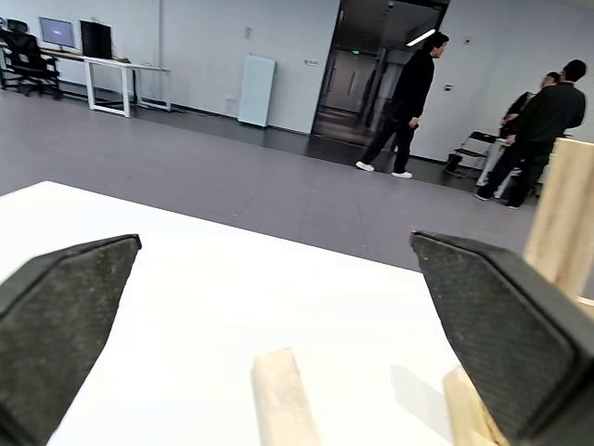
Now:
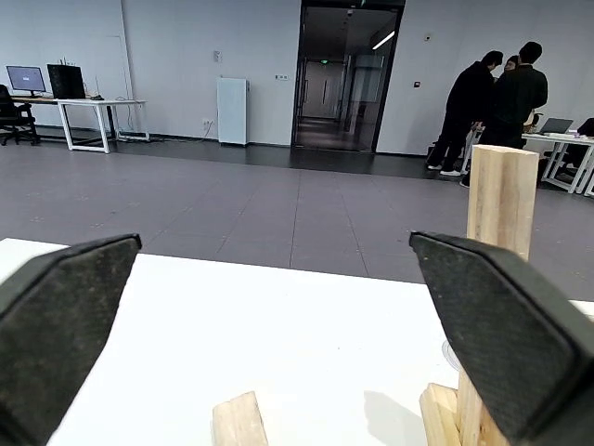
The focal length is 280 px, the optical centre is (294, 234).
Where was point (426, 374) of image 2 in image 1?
[448, 359]
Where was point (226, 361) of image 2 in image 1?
[261, 320]
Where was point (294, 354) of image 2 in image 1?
[324, 323]
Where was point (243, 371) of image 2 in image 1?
[276, 331]
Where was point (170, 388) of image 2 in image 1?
[209, 336]
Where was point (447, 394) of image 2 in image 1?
hidden
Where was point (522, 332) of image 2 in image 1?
on the gripper
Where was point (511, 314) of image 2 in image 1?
on the gripper
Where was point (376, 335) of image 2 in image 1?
[400, 319]
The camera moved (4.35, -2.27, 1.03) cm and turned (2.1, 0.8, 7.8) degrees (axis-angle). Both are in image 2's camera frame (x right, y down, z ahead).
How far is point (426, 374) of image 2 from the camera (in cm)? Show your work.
Match in image 1: (448, 359)
Lens distortion: small
Corrected for the turn = (448, 359) rotated by (-2.1, -0.8, -7.8) degrees = (462, 348)
Shift in x = 462 - 426 = 36 px
Pixels from centre = 462 - 294 = 168 px
Depth = (focal length * move right - pixels from centre * move ahead) / shift = (280 * 4.35 - 168 * 1.03) / 36 = (1218 - 173.04) / 36 = 1044.96 / 36 = 29.0 cm
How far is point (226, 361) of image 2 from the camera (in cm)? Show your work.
Match in image 1: (261, 320)
Lens distortion: small
Corrected for the turn = (261, 320) rotated by (-2.1, -0.8, -7.8) degrees = (269, 335)
Shift in x = 269 - 226 = 43 px
Pixels from centre = 269 - 294 = -25 px
Depth = (focal length * move right - pixels from centre * move ahead) / shift = (280 * 4.35 - (-25) * 1.03) / 43 = (1218 - (-25.75)) / 43 = 1243.75 / 43 = 28.9 cm
